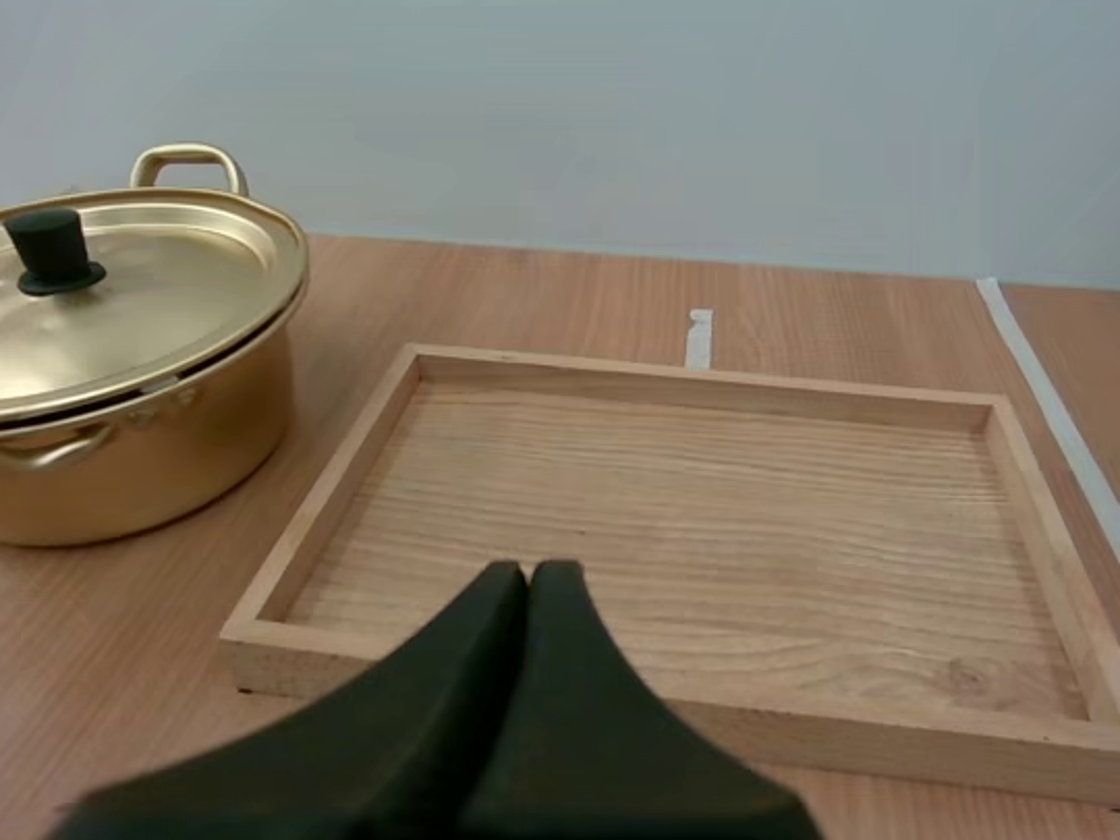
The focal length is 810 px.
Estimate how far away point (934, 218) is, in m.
0.448
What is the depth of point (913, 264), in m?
0.465
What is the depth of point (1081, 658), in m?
0.236
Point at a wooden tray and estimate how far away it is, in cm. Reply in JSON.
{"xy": [679, 519], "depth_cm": 29.3}
